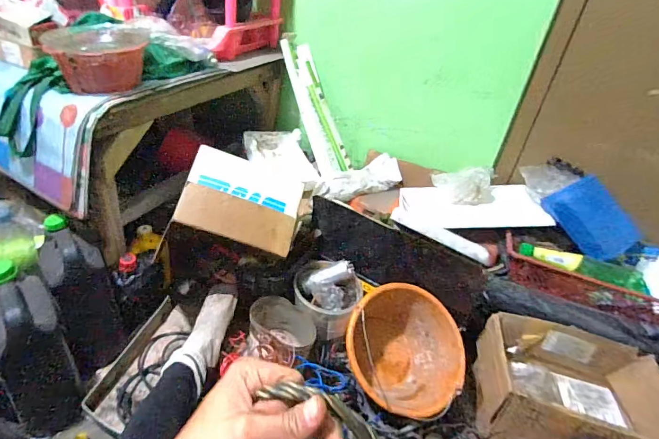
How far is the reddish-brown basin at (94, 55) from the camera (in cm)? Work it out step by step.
Edge pixels: (39, 43), (149, 40)
Actual size ~ 24.0 cm
Size in pixels = sqrt((149 - 39)**2 + (43 - 40)**2) = 110 px
Focal length ~ 370 px
Distance = focal length * actual size / size in pixels = 370 * 24.0 / 110 = 80.7 cm
